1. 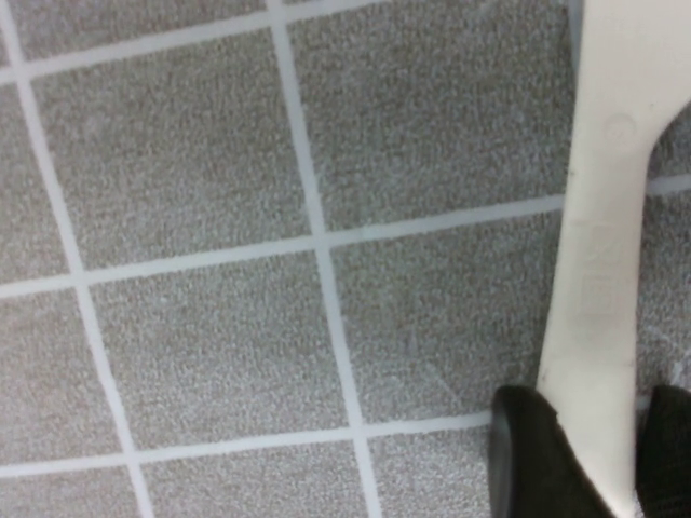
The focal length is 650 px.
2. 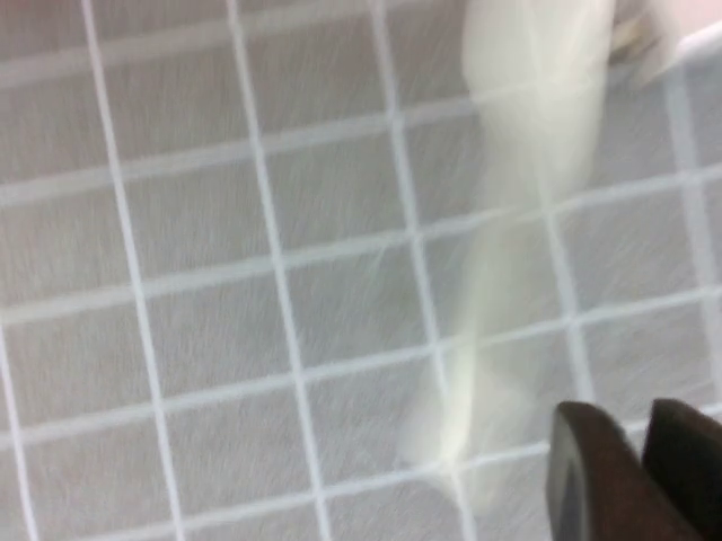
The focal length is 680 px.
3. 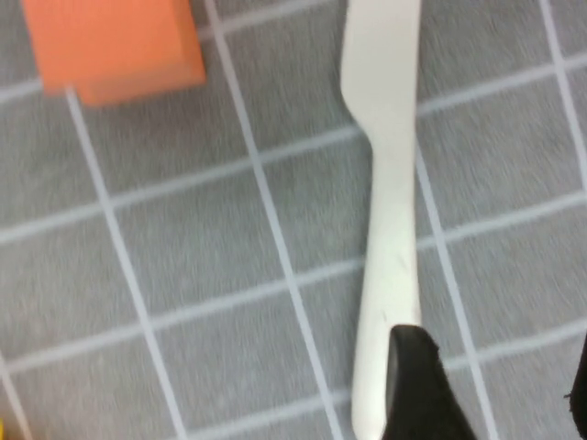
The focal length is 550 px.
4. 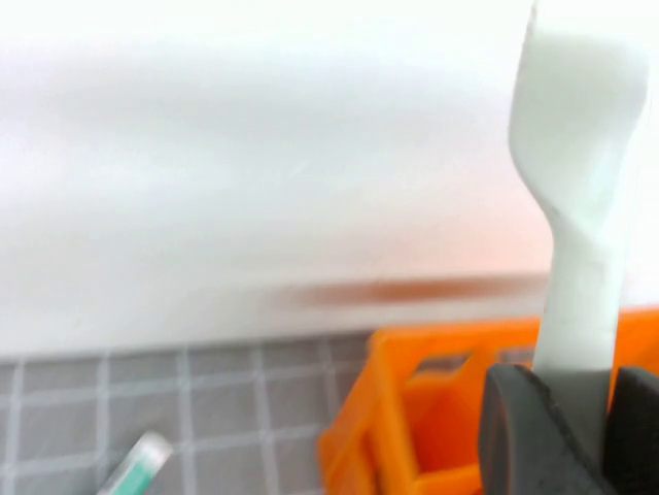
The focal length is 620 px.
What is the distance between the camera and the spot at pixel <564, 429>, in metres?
0.087 meters
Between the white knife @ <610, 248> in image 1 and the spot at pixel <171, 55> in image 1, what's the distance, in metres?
0.087 meters
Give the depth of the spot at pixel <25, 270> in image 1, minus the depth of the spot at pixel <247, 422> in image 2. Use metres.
-0.110 meters
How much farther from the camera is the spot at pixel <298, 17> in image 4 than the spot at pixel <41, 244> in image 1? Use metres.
0.116 meters
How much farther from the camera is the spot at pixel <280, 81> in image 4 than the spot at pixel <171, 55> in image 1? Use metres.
0.155 meters
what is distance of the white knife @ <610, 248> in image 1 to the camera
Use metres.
0.113 meters
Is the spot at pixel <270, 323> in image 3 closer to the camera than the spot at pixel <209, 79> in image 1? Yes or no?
no
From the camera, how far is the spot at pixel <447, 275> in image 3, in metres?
0.189 meters
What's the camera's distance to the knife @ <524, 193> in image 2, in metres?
0.252 meters
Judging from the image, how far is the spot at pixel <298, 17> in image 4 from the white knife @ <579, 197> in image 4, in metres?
0.169 meters
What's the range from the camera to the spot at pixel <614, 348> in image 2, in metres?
0.250 meters
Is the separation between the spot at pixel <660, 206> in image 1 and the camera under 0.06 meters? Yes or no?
no
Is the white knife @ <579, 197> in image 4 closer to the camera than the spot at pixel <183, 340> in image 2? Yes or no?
yes
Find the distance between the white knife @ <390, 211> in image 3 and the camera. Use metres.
0.183 meters
